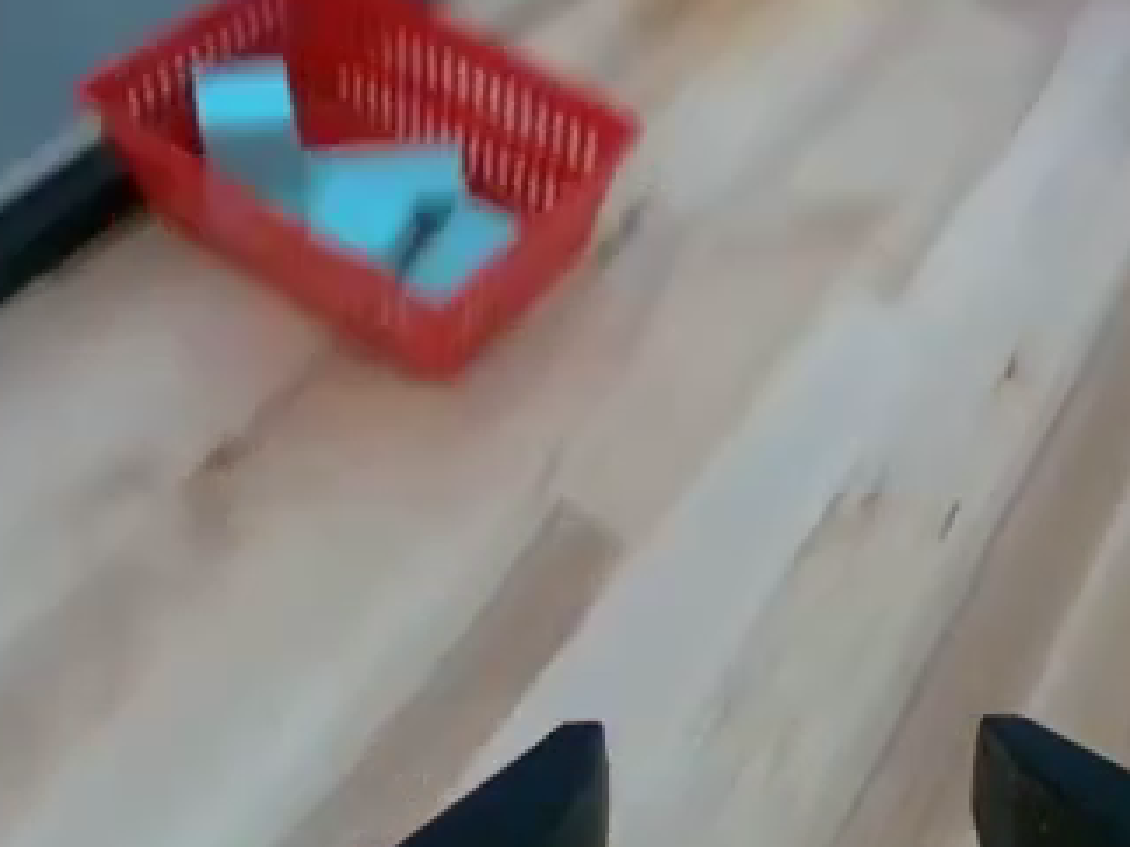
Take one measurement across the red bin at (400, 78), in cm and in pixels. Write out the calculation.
Real size ≈ 11.5 cm
Edges: (269, 282), (425, 5)
Size in the image = √((425 − 269)² + (282 − 5)²) = 318 px
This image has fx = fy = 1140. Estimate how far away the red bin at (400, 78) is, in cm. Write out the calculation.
Distance = focal length × real size / size in the image = 1140 × 11.5 / 318 = 41.2 cm
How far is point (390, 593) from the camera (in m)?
0.35
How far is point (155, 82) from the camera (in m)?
0.38
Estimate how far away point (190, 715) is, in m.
0.32
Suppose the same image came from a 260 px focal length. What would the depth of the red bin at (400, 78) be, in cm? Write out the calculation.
Distance = focal length × real size / size in the image = 260 × 11.5 / 318 = 9.4 cm
